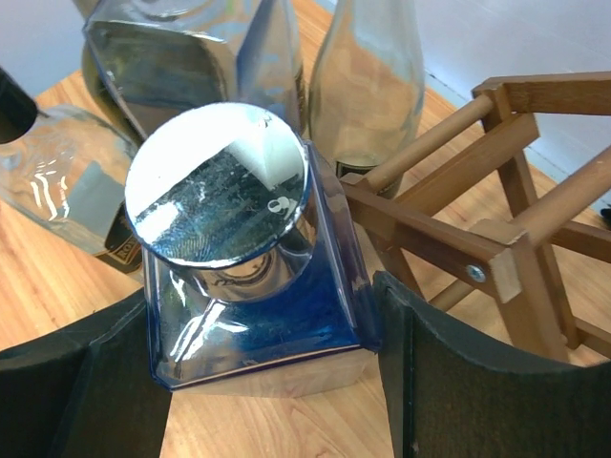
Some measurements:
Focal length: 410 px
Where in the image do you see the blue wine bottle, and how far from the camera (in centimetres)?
(224, 191), 7.1 cm
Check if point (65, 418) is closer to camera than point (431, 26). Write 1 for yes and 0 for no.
1
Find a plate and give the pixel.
I don't see a plate.
